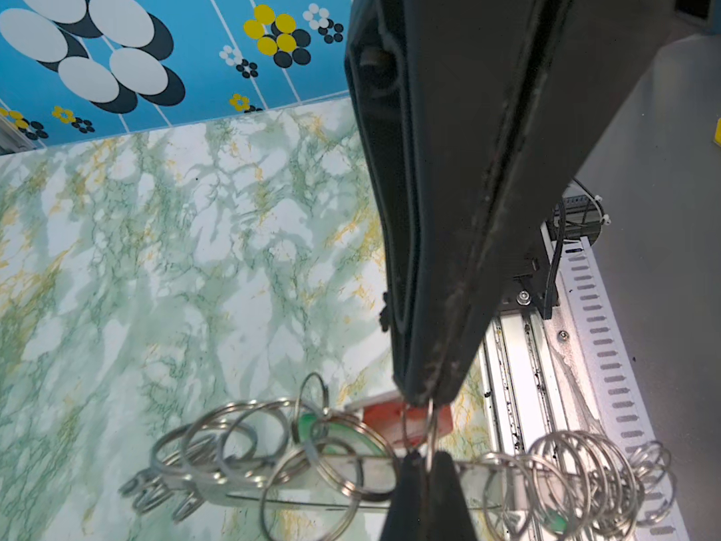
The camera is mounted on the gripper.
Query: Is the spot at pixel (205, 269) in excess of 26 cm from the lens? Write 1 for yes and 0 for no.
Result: 1
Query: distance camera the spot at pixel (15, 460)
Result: Around 50.8 cm
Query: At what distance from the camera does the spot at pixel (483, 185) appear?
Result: Around 6.9 cm
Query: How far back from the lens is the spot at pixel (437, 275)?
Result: Around 7.7 cm
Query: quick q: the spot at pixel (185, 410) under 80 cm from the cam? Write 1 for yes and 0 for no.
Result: 1
